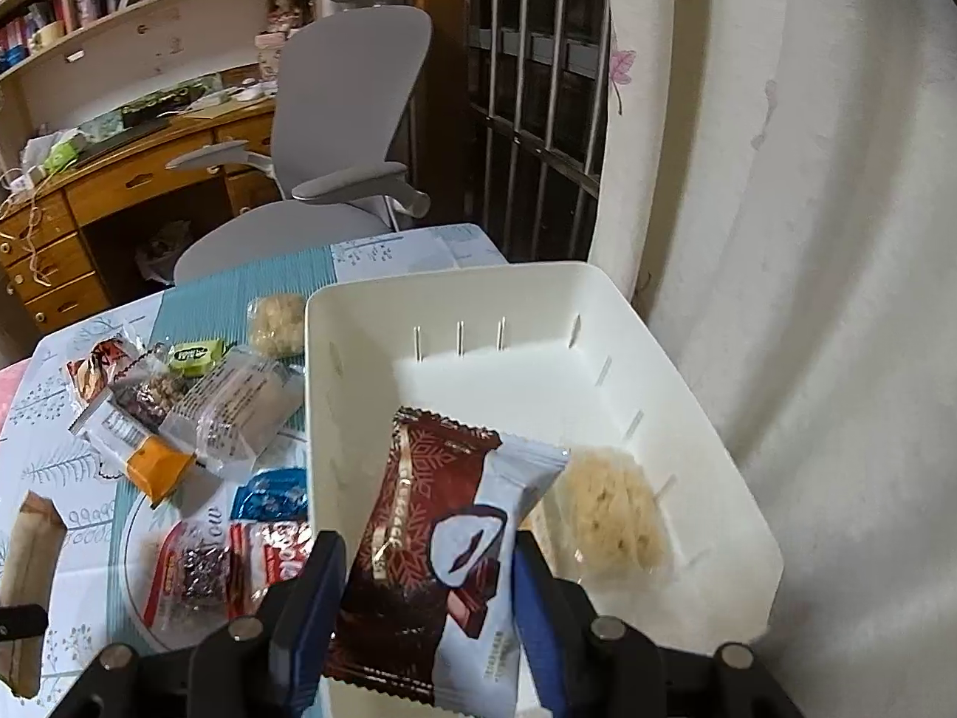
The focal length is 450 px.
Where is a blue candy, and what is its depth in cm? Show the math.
Location: (272, 500)
Edges: (267, 470), (269, 522)
Apparent size = √((269 − 267)² + (522 − 470)²) = 52 px
Real size ≈ 3.6 cm
Depth = focal length × real size ÷ apparent size = 450 × 3.6 ÷ 52 = 31.2 cm
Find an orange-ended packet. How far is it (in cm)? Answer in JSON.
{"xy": [158, 467], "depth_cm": 29.7}
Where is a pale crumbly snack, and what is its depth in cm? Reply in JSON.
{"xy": [616, 515], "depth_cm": 27.3}
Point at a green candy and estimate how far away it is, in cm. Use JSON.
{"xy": [195, 356], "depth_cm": 40.2}
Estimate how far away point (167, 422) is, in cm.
33.3
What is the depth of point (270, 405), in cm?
33.8
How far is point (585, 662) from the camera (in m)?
0.069
